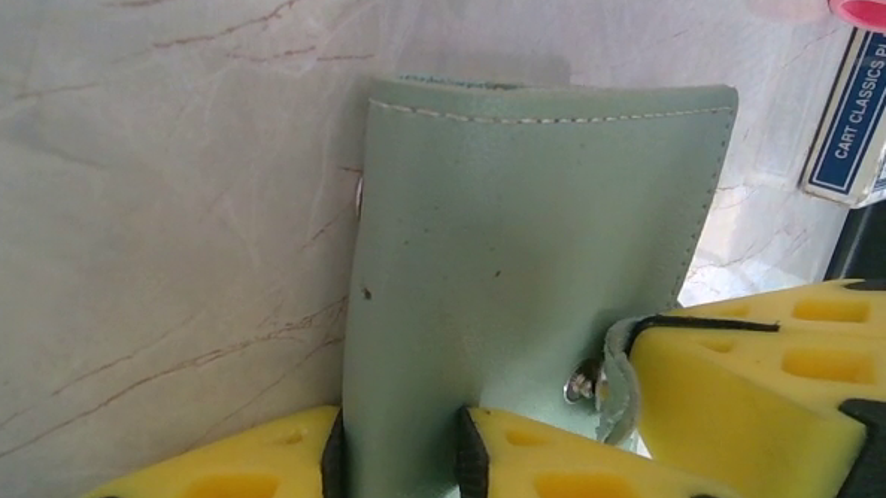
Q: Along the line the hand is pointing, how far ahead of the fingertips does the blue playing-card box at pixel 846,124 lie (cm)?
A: 10.9 cm
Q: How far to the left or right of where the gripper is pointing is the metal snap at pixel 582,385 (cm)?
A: right: 3.2 cm
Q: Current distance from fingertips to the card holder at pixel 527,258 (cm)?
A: 3.6 cm
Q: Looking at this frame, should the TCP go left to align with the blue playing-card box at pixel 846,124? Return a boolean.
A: false
